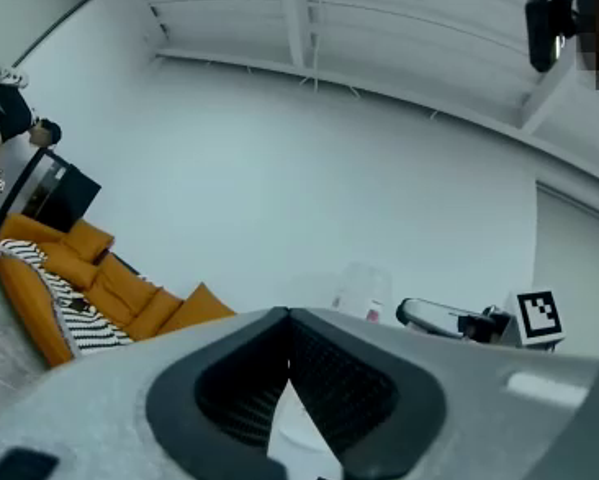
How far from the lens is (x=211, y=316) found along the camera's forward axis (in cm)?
139.1

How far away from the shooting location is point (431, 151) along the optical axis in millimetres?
1696

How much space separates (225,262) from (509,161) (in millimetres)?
2340

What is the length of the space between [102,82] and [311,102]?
2266 millimetres

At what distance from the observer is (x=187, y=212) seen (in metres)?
1.711

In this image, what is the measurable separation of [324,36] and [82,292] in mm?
2595

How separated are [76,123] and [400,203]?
3115mm

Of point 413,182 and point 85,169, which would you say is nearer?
point 413,182

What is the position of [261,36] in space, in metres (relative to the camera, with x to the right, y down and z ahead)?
(-0.347, -1.863, 1.772)

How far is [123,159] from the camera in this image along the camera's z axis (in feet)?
6.257

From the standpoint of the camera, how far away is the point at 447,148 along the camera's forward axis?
5.548ft

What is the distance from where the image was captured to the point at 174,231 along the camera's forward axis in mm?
1678

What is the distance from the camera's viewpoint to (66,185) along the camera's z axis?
58.75 inches

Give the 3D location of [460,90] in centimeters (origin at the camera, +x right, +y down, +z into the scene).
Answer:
(134.6, -114.5, 157.2)

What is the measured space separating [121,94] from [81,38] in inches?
31.02

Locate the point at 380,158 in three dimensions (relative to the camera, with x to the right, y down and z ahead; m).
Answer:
(0.609, -0.590, 1.710)

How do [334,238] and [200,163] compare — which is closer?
[334,238]

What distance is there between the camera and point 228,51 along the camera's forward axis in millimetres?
1931

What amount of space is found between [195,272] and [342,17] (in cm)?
215.4

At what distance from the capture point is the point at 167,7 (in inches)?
64.83
